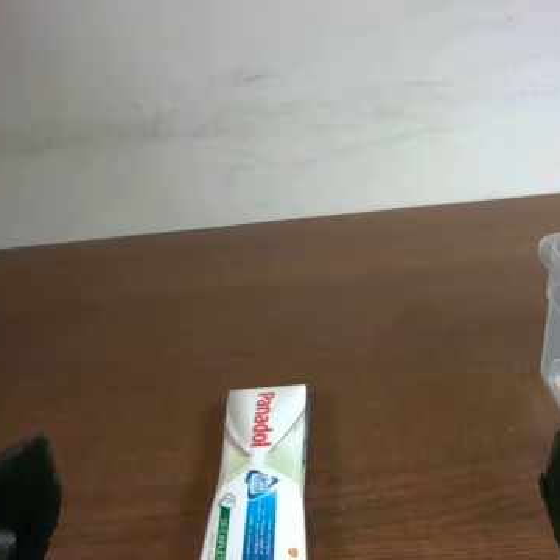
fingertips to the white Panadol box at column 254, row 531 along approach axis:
8.7 cm.
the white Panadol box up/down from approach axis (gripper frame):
Down: 13.4 cm.
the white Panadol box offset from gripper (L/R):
Left: 2.3 cm.
